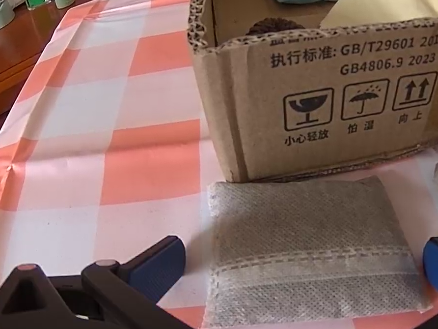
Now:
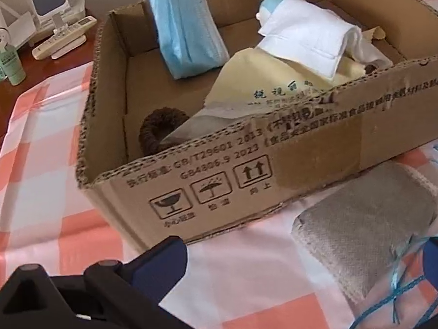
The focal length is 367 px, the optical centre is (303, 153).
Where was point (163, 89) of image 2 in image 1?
[261, 12]
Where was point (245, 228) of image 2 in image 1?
[373, 169]
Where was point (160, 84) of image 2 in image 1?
[256, 7]
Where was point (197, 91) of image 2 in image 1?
[306, 17]
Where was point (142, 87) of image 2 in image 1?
[233, 7]
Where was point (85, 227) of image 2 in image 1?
[146, 145]
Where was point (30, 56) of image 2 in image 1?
out of view
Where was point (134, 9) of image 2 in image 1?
out of view
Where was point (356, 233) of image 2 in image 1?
out of view
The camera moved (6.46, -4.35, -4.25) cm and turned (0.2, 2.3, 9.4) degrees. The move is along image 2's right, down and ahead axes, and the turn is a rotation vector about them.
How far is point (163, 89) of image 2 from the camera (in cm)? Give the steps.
In image 1: (261, 12)
Lens distortion: too large to triangulate
Depth by eye: about 30.7 cm
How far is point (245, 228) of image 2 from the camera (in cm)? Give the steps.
In image 1: (373, 169)
Lens distortion: small
Without the rotation = (373, 169) rotated by (-0.2, -2.3, -9.4) degrees = (360, 160)
Disparity in x = 360 - 245 = 115 px
Pixels from centre = 360 - 303 = 57 px
Depth = (focal length * move right - pixels from centre * move ahead) / disparity = (367 * 6.46 - 57 * (-4.25)) / 115 = (2370.82 - (-242.25)) / 115 = 2613.07 / 115 = 22.7 cm
